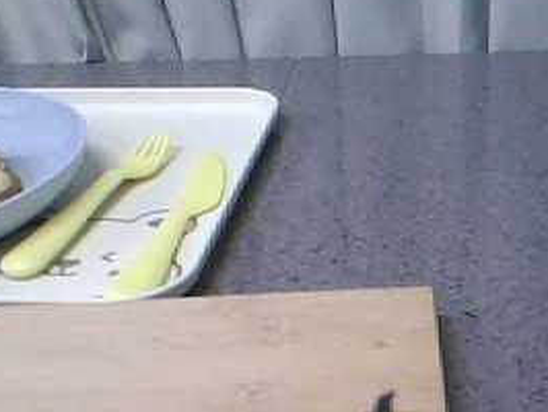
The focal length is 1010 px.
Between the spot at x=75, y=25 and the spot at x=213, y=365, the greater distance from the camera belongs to the spot at x=75, y=25.
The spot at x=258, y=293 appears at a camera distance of 42.5 cm.
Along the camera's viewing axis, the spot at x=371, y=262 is 47.5 cm out.
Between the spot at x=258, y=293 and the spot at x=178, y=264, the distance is 6.4 cm.
